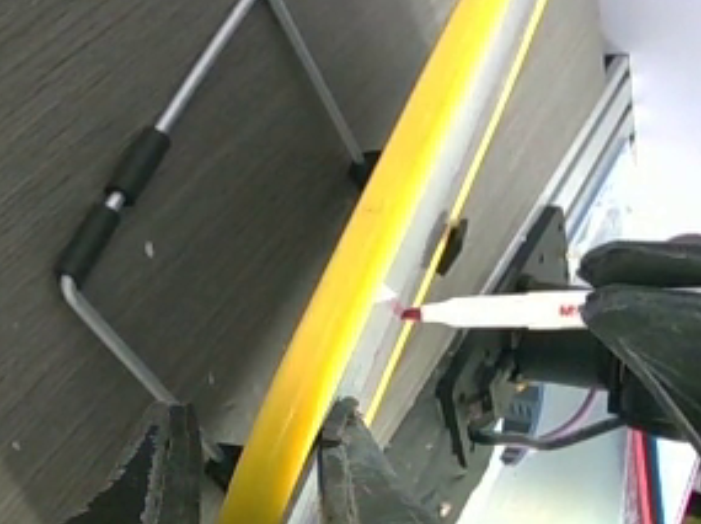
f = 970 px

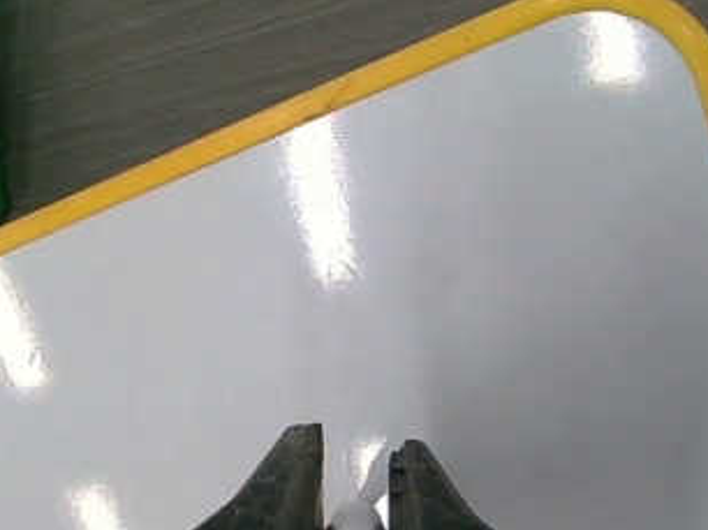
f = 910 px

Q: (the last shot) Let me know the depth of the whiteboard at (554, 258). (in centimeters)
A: 18 cm or so.
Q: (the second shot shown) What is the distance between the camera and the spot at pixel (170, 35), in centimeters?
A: 46 cm or so.
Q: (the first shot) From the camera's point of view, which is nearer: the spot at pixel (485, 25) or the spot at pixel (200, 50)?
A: the spot at pixel (485, 25)
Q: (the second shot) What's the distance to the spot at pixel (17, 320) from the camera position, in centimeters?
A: Close to 21 cm.
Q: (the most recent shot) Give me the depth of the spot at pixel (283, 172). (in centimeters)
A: It's roughly 19 cm from the lens.
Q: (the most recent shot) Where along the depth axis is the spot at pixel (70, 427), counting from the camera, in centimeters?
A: Roughly 21 cm from the viewpoint.
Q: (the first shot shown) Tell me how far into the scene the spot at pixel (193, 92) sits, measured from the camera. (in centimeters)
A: It's about 33 cm away.
